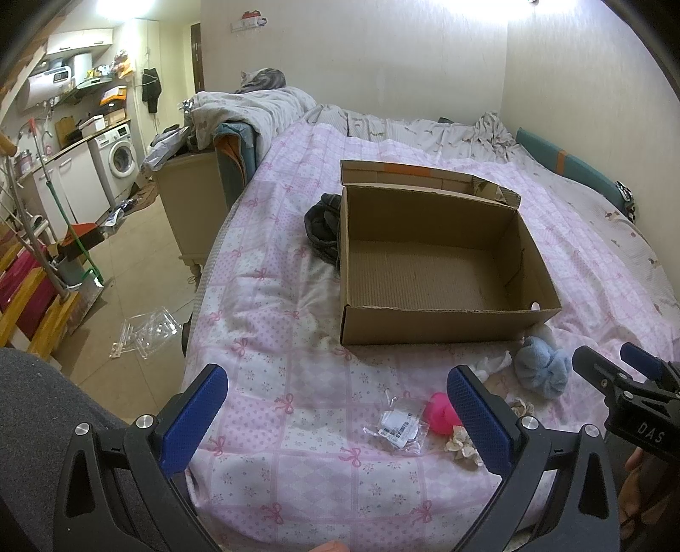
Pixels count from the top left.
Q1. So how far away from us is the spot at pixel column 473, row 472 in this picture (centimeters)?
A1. It's about 18.0 centimeters away.

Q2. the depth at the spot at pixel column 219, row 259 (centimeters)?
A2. Approximately 42.2 centimeters.

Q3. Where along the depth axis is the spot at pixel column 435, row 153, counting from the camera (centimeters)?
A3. 89.0 centimeters, roughly.

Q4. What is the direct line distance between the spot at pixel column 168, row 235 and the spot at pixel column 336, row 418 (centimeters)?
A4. Roughly 162.3 centimeters in a straight line.

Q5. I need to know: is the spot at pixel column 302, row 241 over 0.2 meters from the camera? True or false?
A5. True.

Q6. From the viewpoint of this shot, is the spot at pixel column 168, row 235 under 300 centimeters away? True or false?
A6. True.

